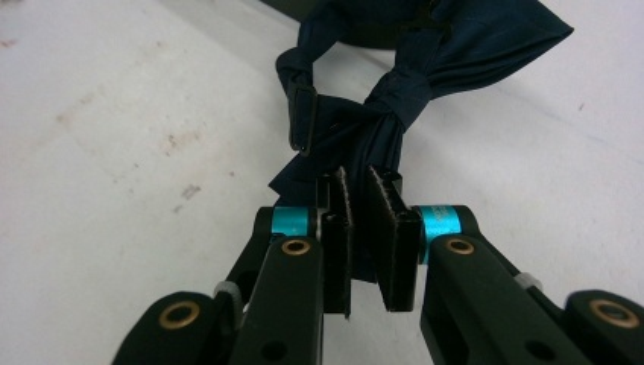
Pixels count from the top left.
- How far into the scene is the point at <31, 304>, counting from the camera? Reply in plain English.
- The distance between the camera and the point at <31, 304> comes out to 139 mm.
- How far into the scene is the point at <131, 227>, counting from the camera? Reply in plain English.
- The distance between the camera and the point at <131, 227> comes out to 150 mm.
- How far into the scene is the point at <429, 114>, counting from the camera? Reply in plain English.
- The distance between the camera and the point at <429, 114> comes out to 161 mm.
